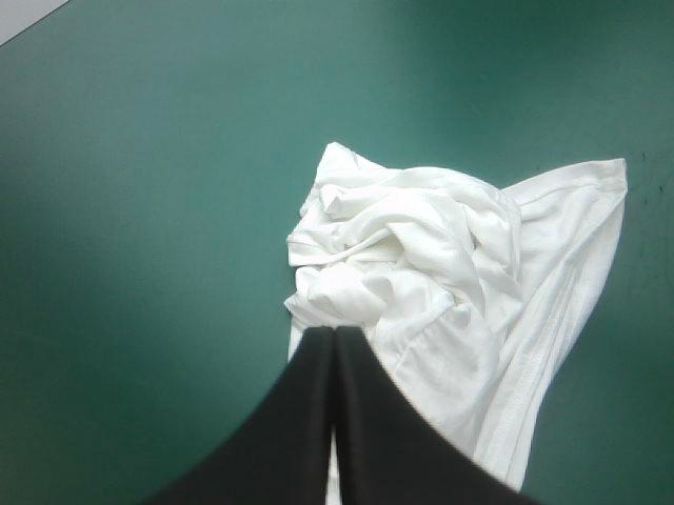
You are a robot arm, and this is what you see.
estimated 3D distance, point column 633, row 81 to point column 479, row 31 - 14.6cm
farther item, the T-shirt @ column 421, row 263 vs point column 633, row 81 - point column 633, row 81
point column 631, row 241 camera depth - 41.3cm
